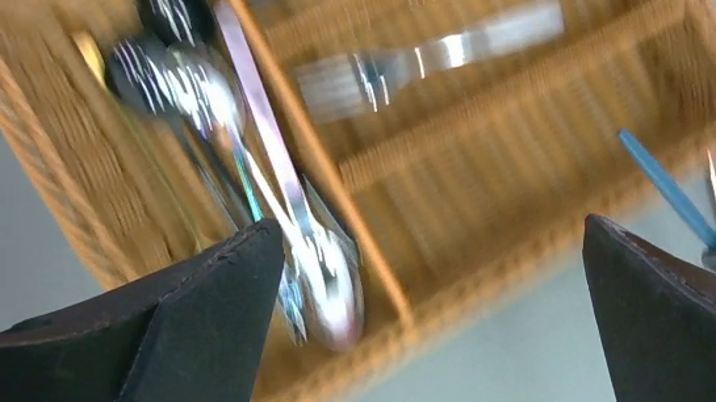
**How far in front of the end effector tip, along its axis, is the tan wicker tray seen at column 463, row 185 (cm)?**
about 13.8 cm

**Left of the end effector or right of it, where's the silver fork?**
left

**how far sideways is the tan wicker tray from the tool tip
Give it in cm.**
right 2.3 cm

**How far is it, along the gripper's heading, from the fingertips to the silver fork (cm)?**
about 17.4 cm

